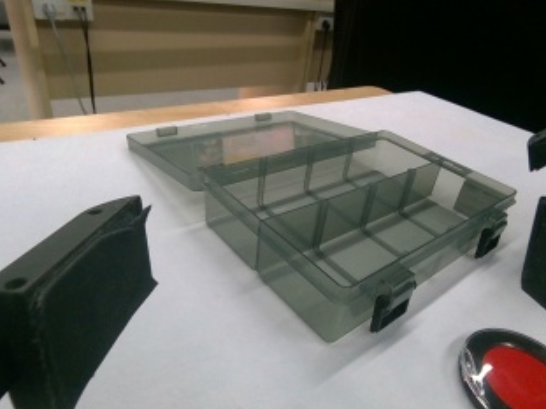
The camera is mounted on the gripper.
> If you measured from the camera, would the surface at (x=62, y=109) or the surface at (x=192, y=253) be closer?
surface at (x=192, y=253)
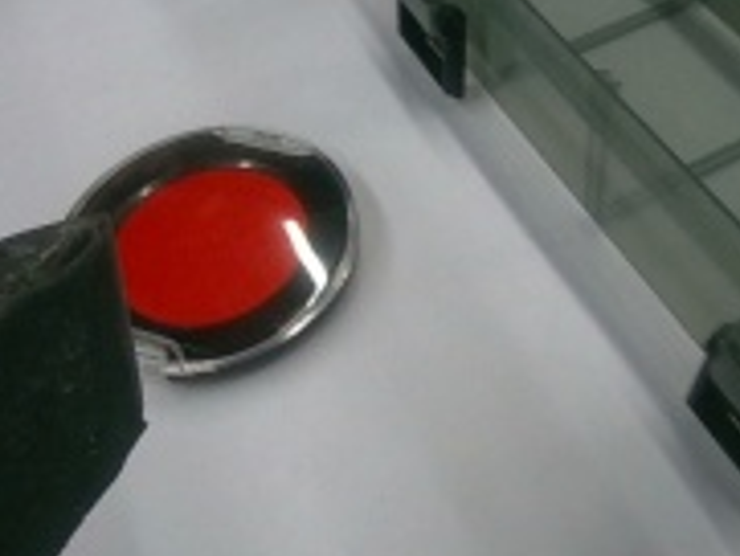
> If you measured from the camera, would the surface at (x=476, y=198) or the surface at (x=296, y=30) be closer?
surface at (x=476, y=198)
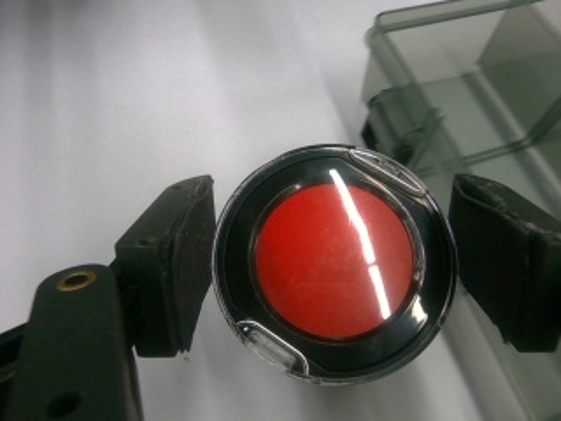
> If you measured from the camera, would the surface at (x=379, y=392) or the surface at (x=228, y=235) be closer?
surface at (x=228, y=235)
